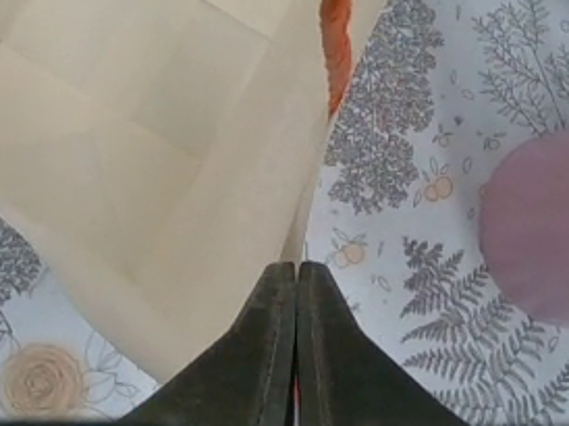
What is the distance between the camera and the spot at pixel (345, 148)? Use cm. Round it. 42 cm
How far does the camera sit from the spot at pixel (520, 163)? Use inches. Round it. 16 in
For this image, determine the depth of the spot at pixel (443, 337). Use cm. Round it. 42 cm
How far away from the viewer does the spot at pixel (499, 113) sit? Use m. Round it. 0.44 m
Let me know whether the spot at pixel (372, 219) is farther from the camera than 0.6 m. No
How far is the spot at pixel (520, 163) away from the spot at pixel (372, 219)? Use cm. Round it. 8 cm
